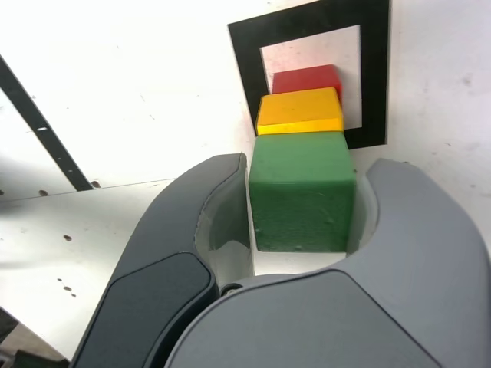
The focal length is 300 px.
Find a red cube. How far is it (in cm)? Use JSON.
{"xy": [307, 79], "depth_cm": 18.5}
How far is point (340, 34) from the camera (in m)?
0.186
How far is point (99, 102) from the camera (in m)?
0.234
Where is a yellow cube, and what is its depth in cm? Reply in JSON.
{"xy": [300, 111], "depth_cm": 14.7}
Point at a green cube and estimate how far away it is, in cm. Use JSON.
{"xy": [301, 192], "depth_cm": 10.8}
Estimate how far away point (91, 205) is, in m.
0.307
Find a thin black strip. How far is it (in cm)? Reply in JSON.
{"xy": [38, 127], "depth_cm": 25.5}
